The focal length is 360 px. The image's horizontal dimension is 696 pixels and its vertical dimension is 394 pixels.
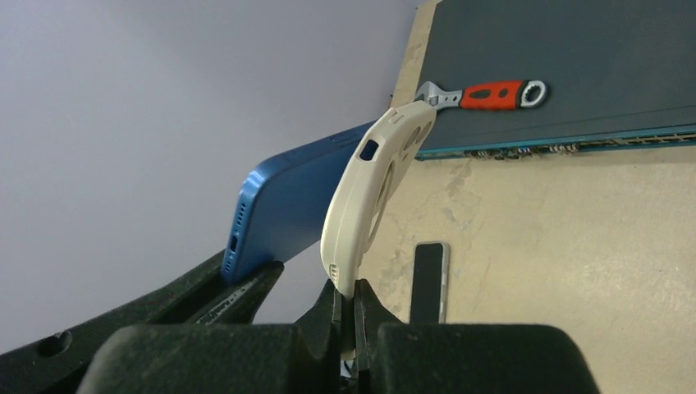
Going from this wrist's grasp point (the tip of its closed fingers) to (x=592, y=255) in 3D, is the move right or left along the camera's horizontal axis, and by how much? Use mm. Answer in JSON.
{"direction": "right", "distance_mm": 244}

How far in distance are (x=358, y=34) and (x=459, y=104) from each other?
38.3cm

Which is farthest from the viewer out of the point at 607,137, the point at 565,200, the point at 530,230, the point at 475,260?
the point at 475,260

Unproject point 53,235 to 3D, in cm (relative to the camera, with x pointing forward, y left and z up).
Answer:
(60.3, 51.6, -5.7)

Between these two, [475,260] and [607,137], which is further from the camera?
[475,260]

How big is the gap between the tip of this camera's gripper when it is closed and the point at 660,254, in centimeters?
31.8

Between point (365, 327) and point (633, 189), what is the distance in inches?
14.59

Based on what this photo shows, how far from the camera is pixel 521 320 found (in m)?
0.411

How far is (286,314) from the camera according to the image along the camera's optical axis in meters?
0.816

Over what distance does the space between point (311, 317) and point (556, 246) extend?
38.4 centimetres

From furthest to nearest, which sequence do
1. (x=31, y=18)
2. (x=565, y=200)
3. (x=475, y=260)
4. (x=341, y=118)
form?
(x=341, y=118) > (x=31, y=18) > (x=475, y=260) > (x=565, y=200)

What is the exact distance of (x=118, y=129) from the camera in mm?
622

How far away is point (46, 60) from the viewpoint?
22.37 inches

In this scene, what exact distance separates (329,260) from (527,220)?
15.43 inches

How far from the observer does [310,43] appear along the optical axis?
743 mm

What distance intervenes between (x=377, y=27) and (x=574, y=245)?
636 mm

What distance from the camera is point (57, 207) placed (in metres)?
0.601

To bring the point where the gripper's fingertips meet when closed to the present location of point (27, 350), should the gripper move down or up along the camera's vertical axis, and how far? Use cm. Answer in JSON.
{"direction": "down", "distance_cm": 2.4}

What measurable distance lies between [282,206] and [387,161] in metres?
0.042

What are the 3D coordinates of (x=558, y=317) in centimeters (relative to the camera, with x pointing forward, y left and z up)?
(37.6, -21.7, -12.2)

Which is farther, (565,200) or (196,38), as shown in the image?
(196,38)

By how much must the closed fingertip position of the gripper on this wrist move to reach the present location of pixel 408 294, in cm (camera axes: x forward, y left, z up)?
(45.5, -9.3, -13.0)

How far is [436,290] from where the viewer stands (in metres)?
0.531

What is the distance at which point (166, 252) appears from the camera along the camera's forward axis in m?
0.682

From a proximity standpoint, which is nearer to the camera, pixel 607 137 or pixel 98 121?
pixel 607 137

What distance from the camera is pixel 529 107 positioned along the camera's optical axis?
1.367 ft

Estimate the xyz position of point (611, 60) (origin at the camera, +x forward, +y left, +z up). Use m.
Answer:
(0.344, -0.251, 0.138)
